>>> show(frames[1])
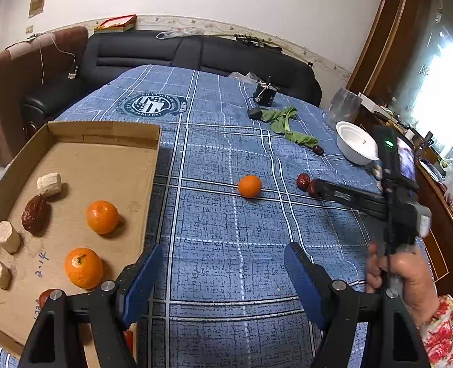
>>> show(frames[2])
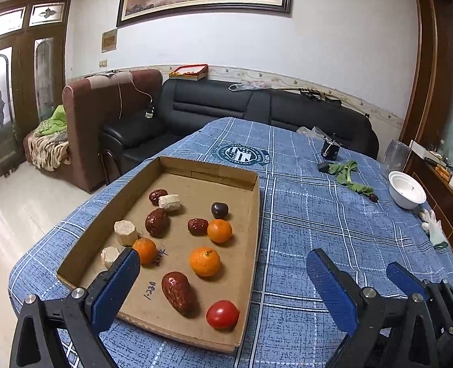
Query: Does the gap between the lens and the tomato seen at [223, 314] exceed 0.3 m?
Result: nope
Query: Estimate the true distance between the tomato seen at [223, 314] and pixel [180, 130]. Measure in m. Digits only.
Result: 1.525
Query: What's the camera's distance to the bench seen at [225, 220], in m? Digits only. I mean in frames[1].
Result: 0.228
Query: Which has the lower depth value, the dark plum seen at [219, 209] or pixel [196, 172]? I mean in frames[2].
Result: dark plum seen at [219, 209]
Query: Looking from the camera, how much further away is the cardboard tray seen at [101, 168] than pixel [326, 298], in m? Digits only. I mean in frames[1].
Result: 0.160
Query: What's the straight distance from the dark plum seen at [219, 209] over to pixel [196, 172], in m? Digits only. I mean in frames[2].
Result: 0.119
